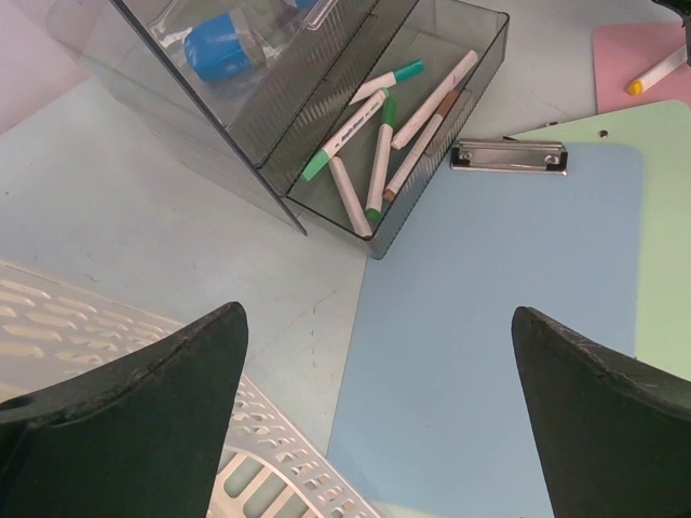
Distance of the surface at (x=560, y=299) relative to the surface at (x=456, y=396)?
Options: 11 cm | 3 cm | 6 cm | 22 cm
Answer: 11 cm
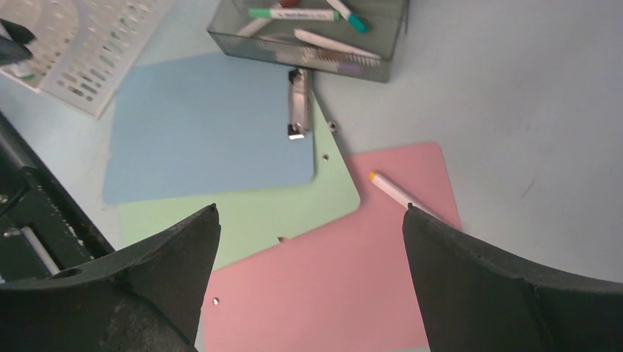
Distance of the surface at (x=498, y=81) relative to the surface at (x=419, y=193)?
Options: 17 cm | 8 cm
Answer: 17 cm
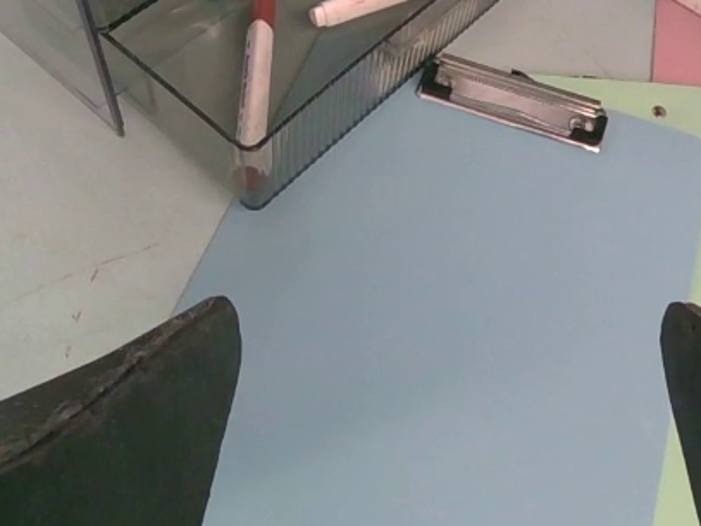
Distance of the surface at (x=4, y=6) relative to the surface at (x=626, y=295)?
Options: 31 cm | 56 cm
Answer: 31 cm
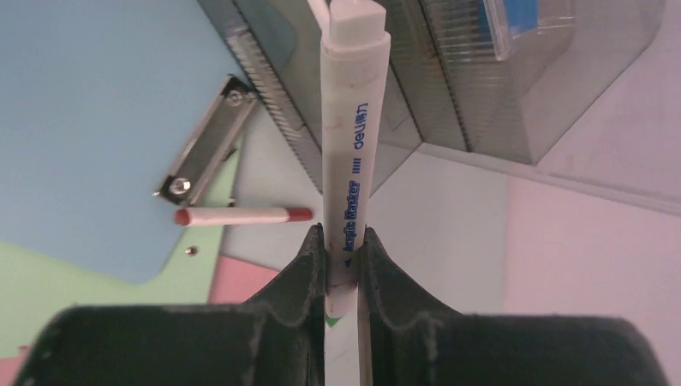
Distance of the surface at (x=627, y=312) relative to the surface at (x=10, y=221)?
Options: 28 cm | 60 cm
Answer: 60 cm
